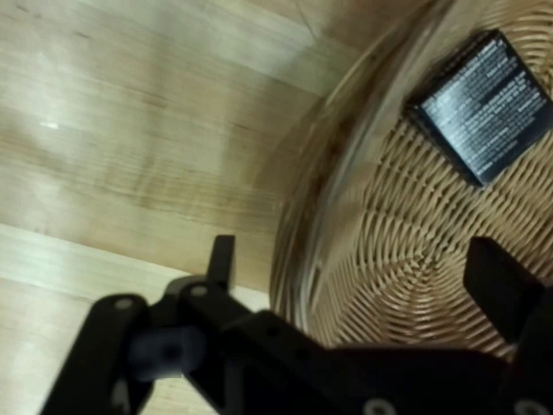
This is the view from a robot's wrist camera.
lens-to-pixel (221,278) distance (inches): 4.9
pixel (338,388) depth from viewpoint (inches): 2.9
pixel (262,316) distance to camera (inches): 3.8
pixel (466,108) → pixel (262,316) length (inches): 6.1
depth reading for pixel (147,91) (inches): 7.6
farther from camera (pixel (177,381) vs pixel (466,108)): pixel (177,381)
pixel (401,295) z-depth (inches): 9.3
